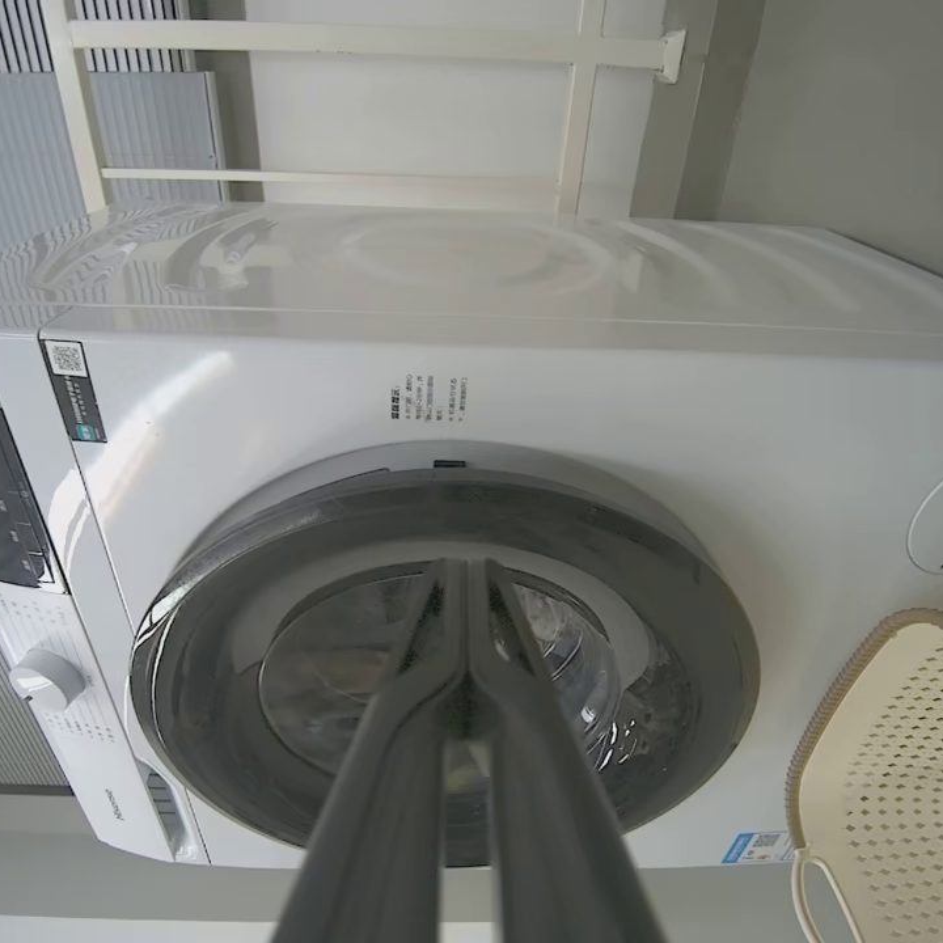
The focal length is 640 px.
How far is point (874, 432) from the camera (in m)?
0.389
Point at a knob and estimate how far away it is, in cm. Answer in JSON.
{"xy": [47, 677], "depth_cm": 49.3}
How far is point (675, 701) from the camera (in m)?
0.459
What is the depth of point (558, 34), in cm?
93.5
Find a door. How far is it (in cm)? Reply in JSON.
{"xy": [710, 630], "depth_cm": 40.6}
